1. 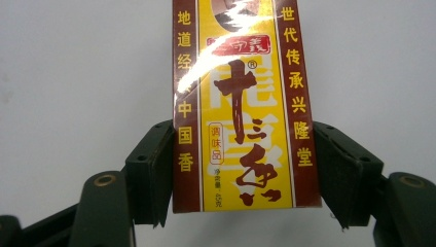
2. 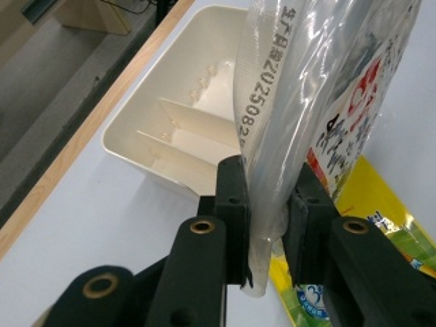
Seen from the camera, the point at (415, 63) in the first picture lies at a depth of 14.6 cm.
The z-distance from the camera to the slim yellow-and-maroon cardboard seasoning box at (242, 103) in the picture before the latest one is 8.4 cm.
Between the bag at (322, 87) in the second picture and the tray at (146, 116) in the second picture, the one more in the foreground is the bag.
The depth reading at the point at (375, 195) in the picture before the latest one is 6.2 cm.
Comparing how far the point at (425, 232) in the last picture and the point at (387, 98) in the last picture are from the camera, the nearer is the point at (425, 232) in the last picture.
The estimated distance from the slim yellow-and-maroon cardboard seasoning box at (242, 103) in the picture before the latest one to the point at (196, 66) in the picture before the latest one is 2.3 cm.
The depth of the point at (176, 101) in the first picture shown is 8.6 cm.
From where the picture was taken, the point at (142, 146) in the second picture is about 36.3 cm away.
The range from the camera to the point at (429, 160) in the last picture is 30.0 cm.
